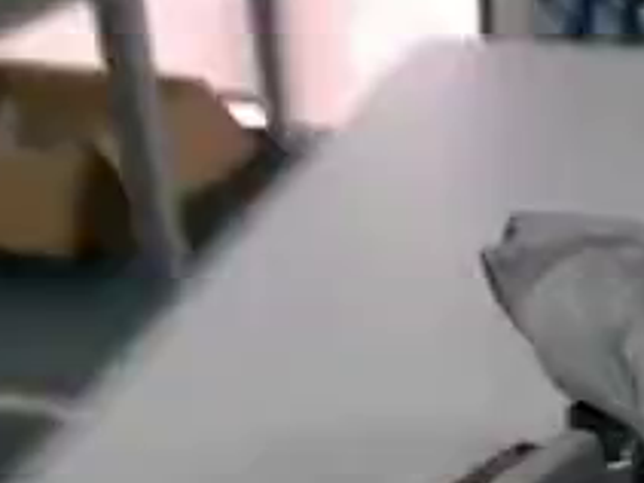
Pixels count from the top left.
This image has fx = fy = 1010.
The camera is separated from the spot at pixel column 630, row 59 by 58.0 cm.
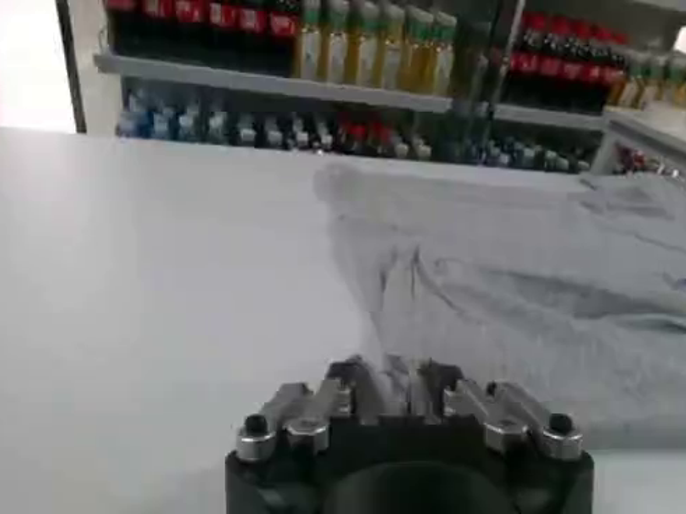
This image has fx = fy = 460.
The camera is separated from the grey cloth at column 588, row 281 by 31.5 cm.
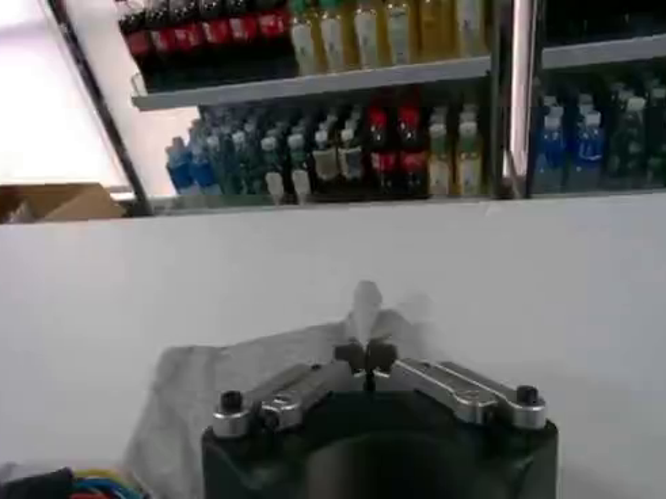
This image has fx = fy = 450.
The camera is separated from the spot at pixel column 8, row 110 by 212.9 cm.
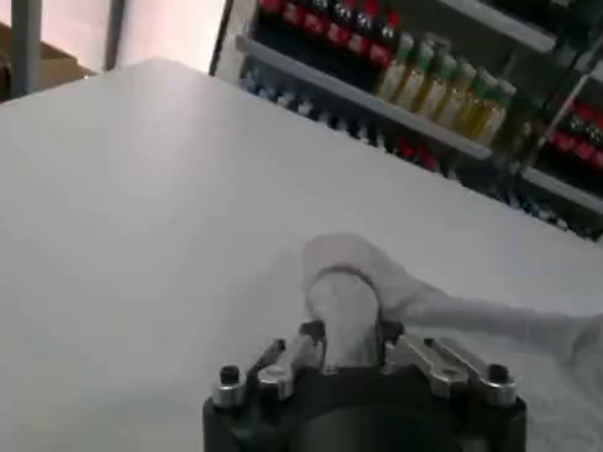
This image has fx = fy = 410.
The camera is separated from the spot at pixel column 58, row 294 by 20.0 cm.
